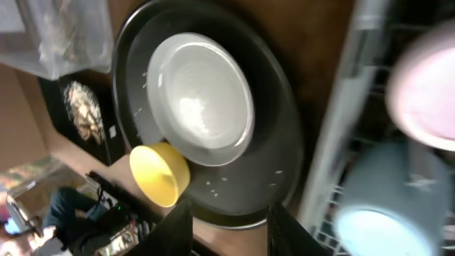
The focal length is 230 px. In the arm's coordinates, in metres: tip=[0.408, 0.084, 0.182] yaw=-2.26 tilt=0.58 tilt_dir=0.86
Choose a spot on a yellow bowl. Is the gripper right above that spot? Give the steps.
Yellow bowl: pixel (157, 187)
Spot straight below the gripper: (326, 100)
Gap right in the picture ≈ -0.268 m
Gap up in the picture ≈ -0.214 m
Picture right, in the arm's axes = (cos(yaw), sin(yaw)) = (cos(-2.26), sin(-2.26)) = (-0.636, -0.772)
Picture up, in the arm's axes = (-sin(yaw), cos(yaw)) = (0.772, -0.636)
Move = gap right × picture right + gap up × picture up = -0.268 × (-0.636, -0.772) + (-0.214) × (0.772, -0.636) = (0.005, 0.343) m
New position = tip + move = (0.408, 0.084) + (0.005, 0.343) = (0.413, 0.427) m
Distance to move = √(0.005² + 0.343²) = 0.343 m
Lined up (within 0.02 m)? 0.343 ≥ 0.02, so no
